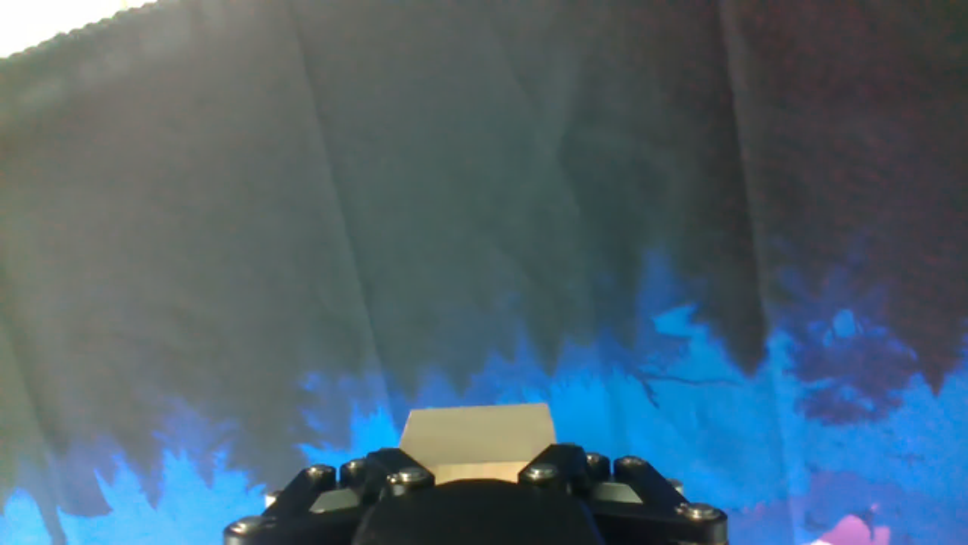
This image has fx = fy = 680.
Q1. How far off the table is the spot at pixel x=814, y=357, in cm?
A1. 0.0 cm

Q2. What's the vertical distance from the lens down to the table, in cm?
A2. 37.1 cm

